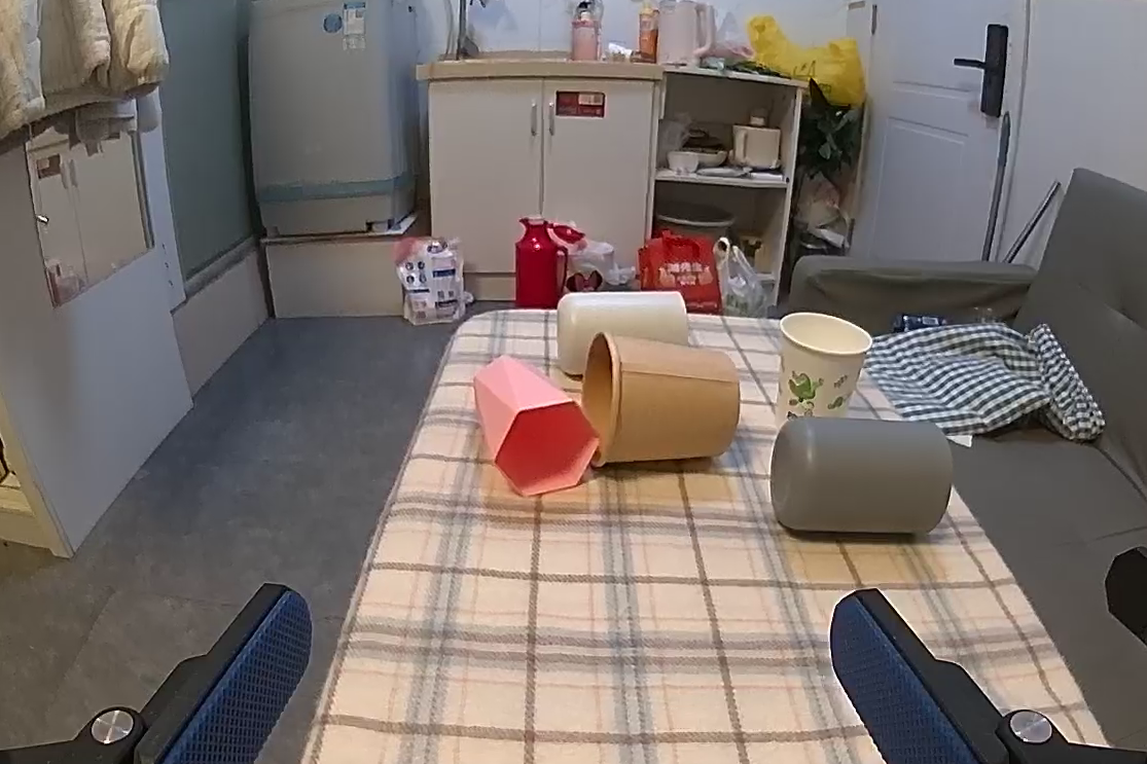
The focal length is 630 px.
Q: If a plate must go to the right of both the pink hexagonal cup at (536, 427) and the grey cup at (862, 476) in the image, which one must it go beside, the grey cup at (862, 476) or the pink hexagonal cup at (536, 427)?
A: The grey cup
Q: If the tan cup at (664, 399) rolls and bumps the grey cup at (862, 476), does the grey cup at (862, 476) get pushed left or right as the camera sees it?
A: Right
